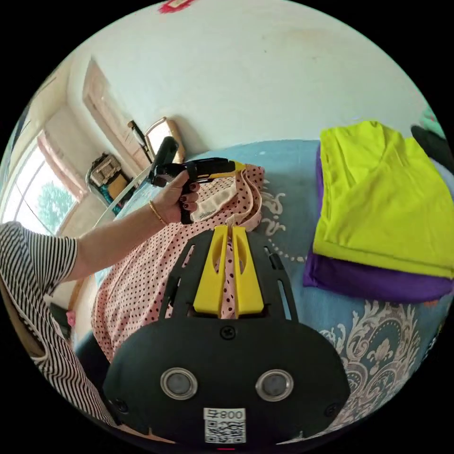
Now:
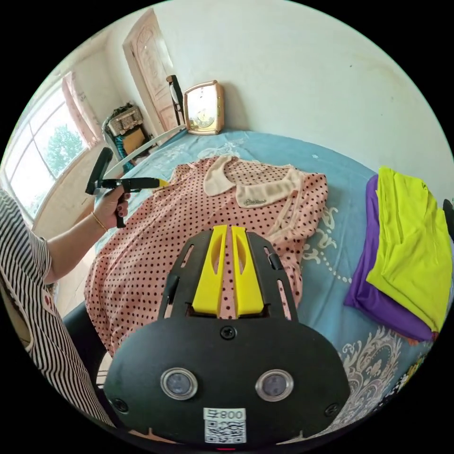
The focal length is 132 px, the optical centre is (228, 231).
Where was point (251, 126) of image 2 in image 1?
[208, 147]
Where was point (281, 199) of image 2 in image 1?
[227, 203]
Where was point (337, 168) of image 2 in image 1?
[284, 155]
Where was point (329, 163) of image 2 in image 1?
[276, 154]
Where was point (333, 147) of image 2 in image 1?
[281, 137]
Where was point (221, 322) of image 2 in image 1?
on the gripper
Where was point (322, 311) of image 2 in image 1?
hidden
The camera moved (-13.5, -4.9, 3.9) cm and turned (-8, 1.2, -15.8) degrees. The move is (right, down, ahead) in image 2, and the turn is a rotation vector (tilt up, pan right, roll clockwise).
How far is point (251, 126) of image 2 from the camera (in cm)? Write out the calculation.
Match in image 1: (208, 147)
Lens distortion: too large to triangulate
Depth ≈ 73.5 cm
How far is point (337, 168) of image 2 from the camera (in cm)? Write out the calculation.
Match in image 1: (284, 155)
Lens distortion: too large to triangulate
Depth ≈ 40.5 cm
